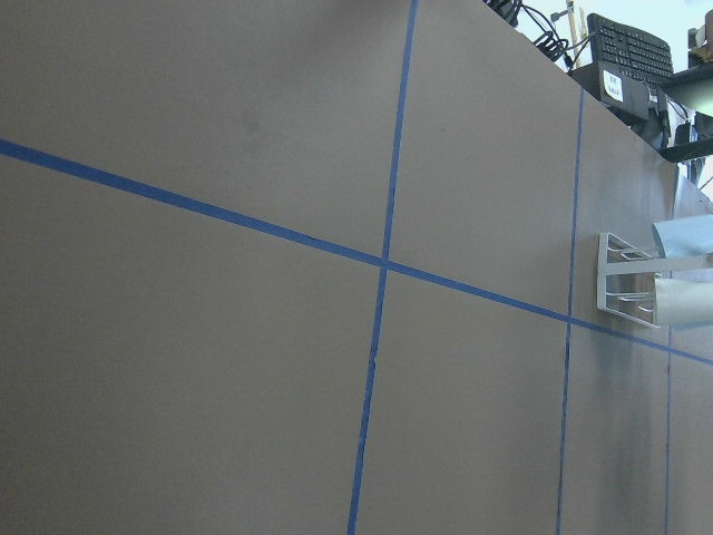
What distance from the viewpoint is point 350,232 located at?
1.760 feet

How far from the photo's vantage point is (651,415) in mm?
974

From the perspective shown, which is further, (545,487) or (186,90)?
(545,487)

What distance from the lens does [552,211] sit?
794 millimetres

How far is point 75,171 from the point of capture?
37.6 centimetres

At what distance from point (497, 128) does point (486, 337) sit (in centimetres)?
28.7

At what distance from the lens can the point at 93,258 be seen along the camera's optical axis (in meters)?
0.380

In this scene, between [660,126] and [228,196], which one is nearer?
[228,196]

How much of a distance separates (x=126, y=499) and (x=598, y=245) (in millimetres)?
798

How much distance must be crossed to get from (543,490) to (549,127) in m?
0.539

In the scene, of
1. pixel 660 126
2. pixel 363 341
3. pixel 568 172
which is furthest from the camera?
pixel 660 126

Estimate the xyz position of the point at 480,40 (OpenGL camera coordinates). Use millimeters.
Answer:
(168, 312, -703)

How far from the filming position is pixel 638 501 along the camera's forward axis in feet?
3.020

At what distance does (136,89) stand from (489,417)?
0.541 meters

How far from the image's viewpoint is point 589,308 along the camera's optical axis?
2.790ft

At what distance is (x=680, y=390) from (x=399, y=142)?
881 millimetres

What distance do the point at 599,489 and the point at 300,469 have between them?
1.942ft

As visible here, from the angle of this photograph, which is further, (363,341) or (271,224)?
(363,341)

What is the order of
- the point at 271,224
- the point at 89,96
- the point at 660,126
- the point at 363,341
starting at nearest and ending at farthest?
the point at 89,96
the point at 271,224
the point at 363,341
the point at 660,126

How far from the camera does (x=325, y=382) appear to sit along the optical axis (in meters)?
0.505

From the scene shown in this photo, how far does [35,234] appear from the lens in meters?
0.357

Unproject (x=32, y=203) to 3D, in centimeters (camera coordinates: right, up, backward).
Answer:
(-22.4, 4.6, -35.8)

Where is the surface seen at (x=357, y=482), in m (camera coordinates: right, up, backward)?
(0.000, -0.213, -0.521)
